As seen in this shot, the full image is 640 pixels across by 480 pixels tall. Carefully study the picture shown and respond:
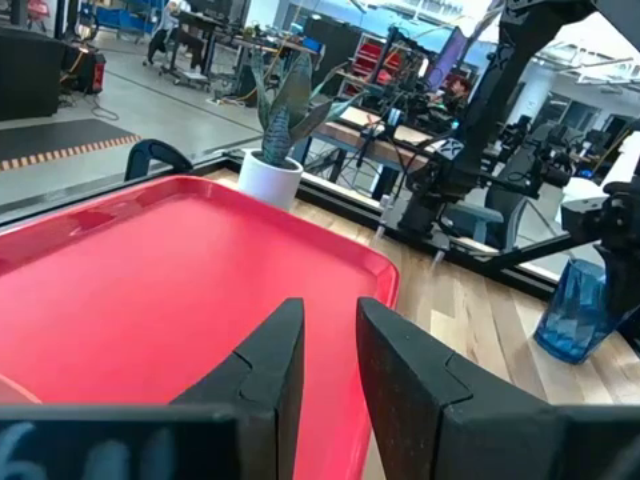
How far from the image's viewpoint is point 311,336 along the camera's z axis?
42.5 centimetres

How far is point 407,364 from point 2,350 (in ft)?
1.050

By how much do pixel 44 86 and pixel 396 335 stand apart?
3968 mm

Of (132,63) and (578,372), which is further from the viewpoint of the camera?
(132,63)

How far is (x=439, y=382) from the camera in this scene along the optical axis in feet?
0.216

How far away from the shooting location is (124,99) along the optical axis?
4.295m

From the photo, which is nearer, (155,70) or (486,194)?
(486,194)

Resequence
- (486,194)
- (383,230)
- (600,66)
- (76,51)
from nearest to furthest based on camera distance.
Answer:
(383,230), (486,194), (76,51), (600,66)

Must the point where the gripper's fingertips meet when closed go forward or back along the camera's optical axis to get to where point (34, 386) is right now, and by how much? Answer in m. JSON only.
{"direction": "forward", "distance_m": 0.159}

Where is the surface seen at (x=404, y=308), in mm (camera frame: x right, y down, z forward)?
(105, 86, 549)

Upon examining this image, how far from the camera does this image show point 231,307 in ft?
1.389

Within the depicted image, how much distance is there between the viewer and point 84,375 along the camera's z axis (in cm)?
29.0

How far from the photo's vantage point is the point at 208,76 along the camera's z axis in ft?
17.567

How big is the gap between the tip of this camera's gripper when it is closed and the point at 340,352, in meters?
0.321

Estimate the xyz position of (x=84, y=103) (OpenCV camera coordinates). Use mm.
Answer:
(-2238, -1299, 3967)

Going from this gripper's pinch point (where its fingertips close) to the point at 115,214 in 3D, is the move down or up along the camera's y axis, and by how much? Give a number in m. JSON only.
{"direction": "up", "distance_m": 0.051}

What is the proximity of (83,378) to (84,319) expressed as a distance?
66 millimetres

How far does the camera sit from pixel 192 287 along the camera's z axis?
1.407 feet

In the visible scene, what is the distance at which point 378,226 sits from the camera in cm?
78.0

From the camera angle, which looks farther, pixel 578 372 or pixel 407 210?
pixel 407 210

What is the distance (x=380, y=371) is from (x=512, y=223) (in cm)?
214.4

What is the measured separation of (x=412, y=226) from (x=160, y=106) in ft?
14.607

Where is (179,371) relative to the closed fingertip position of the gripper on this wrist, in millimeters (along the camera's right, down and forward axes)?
(-112, 81, 215)

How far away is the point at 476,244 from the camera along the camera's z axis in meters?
0.866

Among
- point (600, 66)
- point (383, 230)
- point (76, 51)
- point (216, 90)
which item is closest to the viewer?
point (383, 230)

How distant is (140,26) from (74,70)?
2.057 metres

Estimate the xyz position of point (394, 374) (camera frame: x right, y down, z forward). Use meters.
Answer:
(0.013, 0.024, 0.077)
